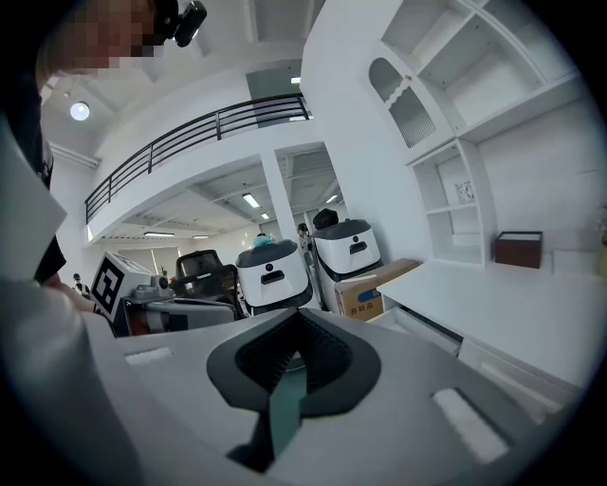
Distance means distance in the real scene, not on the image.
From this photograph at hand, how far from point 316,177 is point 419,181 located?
3341 mm

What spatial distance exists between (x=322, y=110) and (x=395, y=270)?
213.5 cm

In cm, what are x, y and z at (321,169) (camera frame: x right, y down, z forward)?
(44.9, -170.3, 317.7)

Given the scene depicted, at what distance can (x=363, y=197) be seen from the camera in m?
1.451

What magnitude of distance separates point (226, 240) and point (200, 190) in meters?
2.502

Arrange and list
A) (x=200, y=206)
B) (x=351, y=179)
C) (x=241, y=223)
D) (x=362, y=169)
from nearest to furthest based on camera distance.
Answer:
(x=362, y=169) < (x=351, y=179) < (x=200, y=206) < (x=241, y=223)

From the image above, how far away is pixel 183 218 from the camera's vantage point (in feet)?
10.698

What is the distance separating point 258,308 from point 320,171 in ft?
10.454

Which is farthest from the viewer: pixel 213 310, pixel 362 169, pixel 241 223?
pixel 241 223

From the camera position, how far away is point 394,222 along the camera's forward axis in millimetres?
1102

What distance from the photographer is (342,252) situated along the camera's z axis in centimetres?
113.1

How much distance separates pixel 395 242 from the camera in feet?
3.745

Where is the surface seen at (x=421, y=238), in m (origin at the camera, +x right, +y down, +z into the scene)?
(0.851, -0.017, 0.848)

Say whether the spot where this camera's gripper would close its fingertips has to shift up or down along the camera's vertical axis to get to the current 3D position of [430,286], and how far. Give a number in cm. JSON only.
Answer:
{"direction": "down", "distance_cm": 11.4}

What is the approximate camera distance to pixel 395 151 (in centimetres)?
82.8

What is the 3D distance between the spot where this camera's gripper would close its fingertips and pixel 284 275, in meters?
0.914

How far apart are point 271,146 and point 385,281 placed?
6.899 feet

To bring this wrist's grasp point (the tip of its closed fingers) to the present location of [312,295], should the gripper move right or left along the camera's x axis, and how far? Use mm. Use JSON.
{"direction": "right", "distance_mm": 87}

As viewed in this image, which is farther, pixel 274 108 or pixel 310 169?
pixel 310 169

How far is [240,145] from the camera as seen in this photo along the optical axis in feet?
5.682

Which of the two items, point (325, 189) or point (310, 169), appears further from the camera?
point (325, 189)

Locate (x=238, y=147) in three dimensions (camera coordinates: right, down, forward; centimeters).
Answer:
(-90.5, -133.3, 173.1)

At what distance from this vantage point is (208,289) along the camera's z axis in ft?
2.828

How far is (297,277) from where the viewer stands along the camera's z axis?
3.363 ft

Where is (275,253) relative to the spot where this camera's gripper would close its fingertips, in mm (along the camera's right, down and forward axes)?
(-180, 37, 887)

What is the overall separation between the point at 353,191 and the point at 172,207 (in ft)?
11.694

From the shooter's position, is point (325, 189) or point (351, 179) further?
point (325, 189)
